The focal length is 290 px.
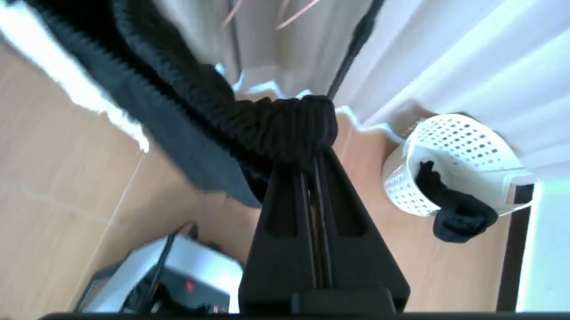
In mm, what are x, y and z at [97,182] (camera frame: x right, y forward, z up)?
(-771, 1173, -95)

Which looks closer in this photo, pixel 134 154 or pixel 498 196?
pixel 498 196

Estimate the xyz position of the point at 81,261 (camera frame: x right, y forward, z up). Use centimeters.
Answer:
(-79.0, 110.3, -39.9)

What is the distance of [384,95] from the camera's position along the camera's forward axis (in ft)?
3.413

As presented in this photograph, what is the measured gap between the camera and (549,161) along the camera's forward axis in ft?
3.474

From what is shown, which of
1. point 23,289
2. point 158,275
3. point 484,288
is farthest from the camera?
point 484,288

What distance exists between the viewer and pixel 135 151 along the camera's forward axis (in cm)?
122.5

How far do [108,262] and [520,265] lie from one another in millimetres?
1690

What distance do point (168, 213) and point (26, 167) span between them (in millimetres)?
604

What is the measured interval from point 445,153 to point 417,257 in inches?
18.70

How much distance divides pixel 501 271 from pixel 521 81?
93.8 cm

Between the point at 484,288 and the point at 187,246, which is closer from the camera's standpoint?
the point at 187,246

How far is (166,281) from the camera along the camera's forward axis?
2.981 feet

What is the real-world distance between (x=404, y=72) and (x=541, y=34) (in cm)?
33.2

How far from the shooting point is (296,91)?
4.167ft

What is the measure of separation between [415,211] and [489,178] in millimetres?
302

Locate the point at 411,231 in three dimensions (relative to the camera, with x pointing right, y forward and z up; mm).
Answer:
(566, 1266, -320)

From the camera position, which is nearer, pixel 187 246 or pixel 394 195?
pixel 187 246

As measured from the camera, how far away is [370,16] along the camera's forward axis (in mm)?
459

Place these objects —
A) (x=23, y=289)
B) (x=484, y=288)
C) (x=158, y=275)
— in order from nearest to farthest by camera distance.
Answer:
(x=158, y=275) < (x=23, y=289) < (x=484, y=288)

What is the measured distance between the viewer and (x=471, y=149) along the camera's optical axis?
114.9 cm

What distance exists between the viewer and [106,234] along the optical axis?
1.134 metres

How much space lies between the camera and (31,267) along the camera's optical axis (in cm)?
107.7
